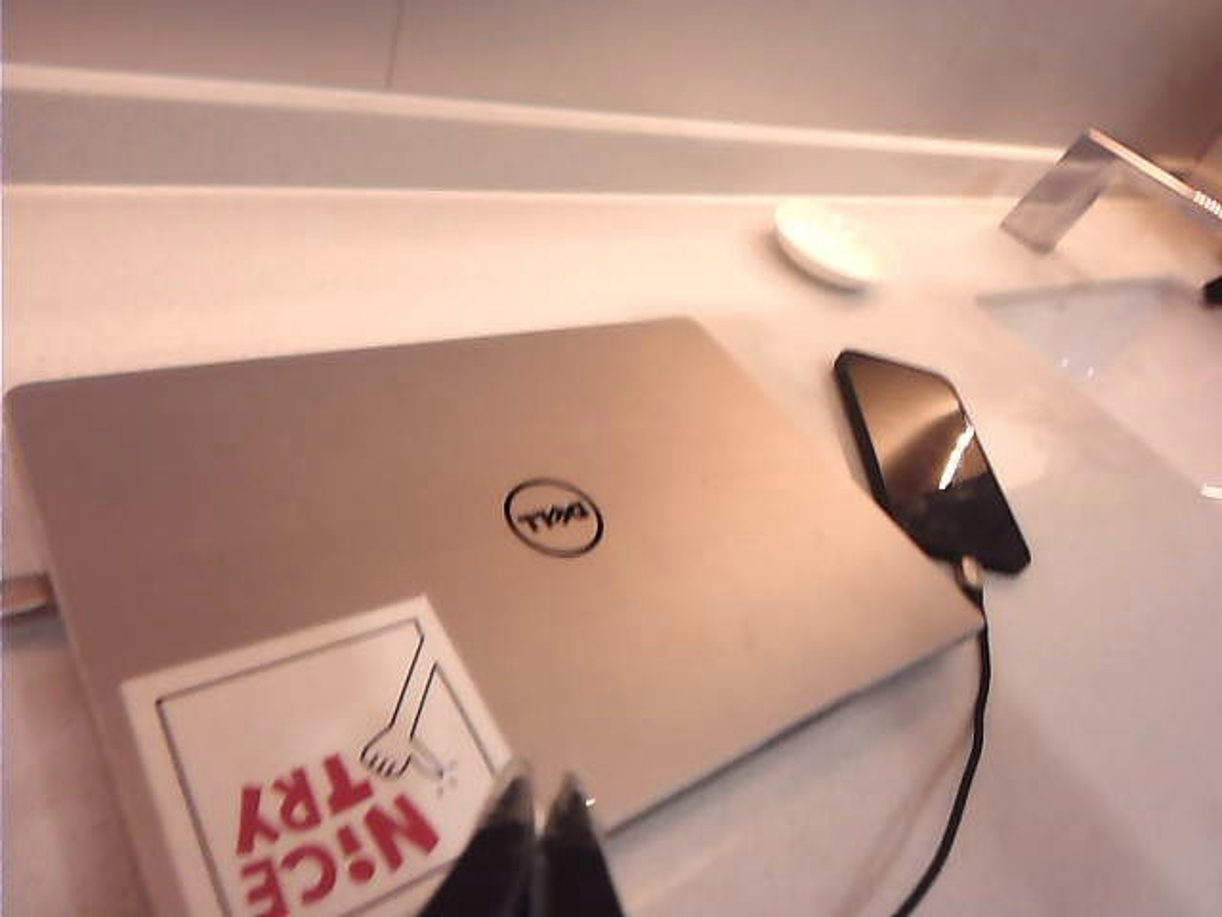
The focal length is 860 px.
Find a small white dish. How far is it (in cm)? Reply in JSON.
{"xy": [835, 243], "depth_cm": 67.5}
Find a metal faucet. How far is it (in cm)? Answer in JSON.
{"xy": [1098, 186], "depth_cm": 79.2}
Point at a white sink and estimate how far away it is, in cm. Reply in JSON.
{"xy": [1127, 344], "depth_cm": 74.5}
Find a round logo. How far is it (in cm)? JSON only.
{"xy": [554, 518], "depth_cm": 34.0}
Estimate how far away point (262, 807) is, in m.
0.228
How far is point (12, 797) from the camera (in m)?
0.229
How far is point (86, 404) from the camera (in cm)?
30.5
